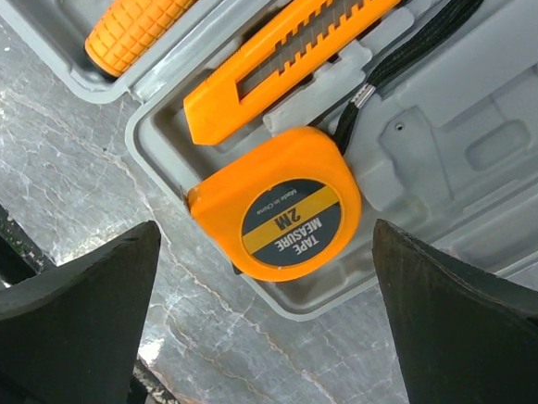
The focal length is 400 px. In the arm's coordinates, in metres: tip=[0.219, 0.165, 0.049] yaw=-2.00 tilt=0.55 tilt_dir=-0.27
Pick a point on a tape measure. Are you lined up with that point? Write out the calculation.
Tape measure: at (274, 207)
Where the gripper would land: (266, 226)
Gap right in the image ≈ 0.003 m
Gap up in the image ≈ 0.007 m
Image right, in the arm's axes = (cos(yaw), sin(yaw)) = (cos(-2.00), sin(-2.00)) = (-0.416, -0.909)
Image up, in the arm's axes = (-sin(yaw), cos(yaw)) = (0.909, -0.416)
Move = gap right × image right + gap up × image up = 0.003 × (-0.416, -0.909) + 0.007 × (0.909, -0.416) = (0.005, -0.006) m
New position = tip + move = (0.219, 0.165) + (0.005, -0.006) = (0.224, 0.159) m
Length of the move = √(0.005² + (-0.006)²) = 0.008 m
Lined up (within 0.02 m)? 0.008 < 0.02, so yes
